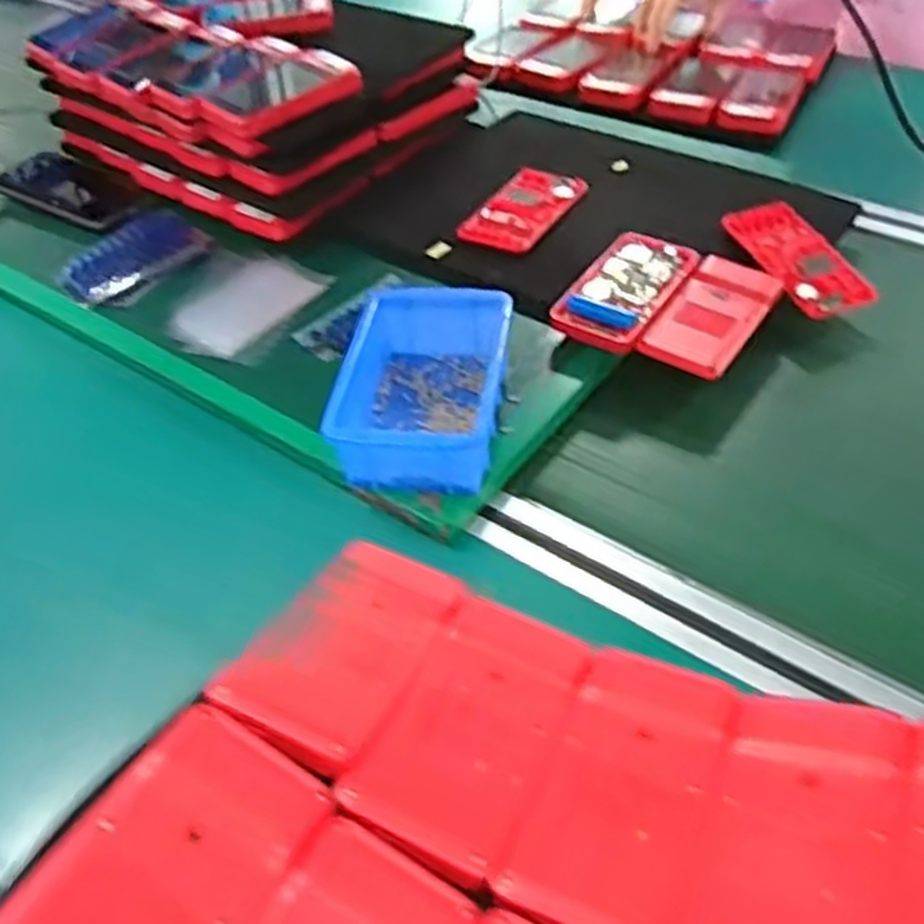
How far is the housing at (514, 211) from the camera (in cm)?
75.5
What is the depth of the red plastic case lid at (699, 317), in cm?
64.1
